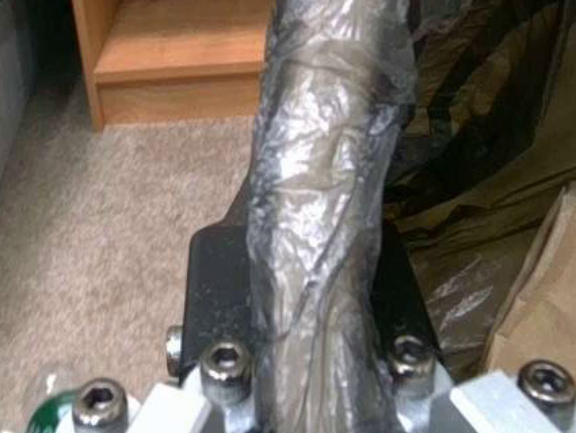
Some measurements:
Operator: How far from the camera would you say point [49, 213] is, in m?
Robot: 0.76 m.
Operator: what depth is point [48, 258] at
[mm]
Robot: I'd say 704 mm.
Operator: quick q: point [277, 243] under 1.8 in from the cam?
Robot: No.
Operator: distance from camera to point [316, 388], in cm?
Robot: I'd estimate 10 cm.
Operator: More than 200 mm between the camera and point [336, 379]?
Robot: No.
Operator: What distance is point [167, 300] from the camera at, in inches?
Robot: Around 26 in.
